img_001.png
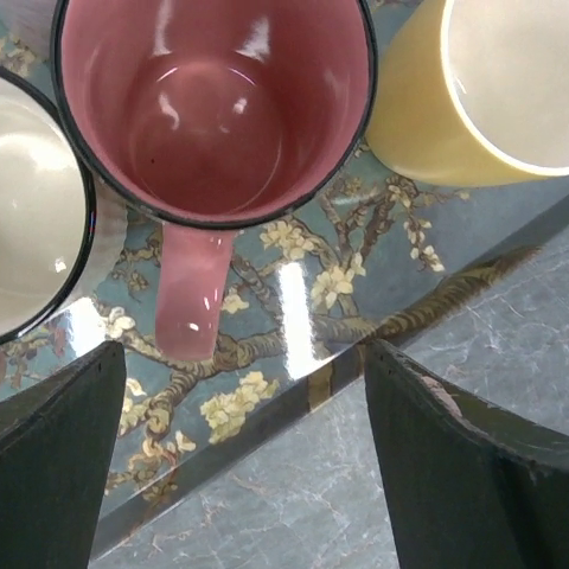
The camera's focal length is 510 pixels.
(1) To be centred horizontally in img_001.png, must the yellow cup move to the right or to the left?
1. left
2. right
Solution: 1. left
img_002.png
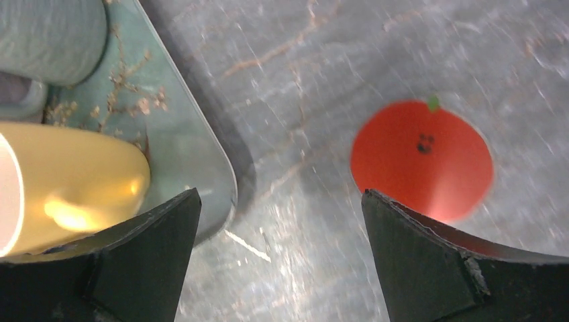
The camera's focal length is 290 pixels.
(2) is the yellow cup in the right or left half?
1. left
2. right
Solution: 1. left
